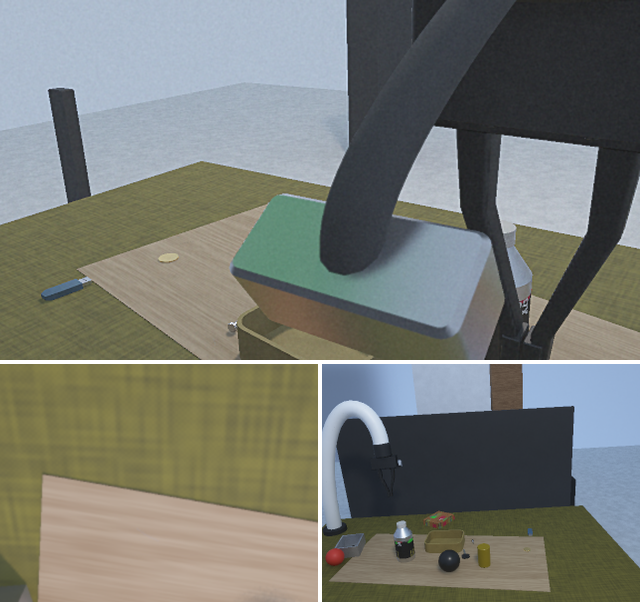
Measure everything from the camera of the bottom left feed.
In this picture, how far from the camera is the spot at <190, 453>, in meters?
It's about 0.264 m away.
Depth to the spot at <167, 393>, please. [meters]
It's about 0.251 m away.
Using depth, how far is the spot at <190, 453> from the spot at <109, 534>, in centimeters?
The distance is about 6.2 cm.
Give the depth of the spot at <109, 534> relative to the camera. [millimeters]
It's 288 mm away.
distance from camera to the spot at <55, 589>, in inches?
Around 12.2 in.
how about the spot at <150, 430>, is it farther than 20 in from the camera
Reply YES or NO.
NO.
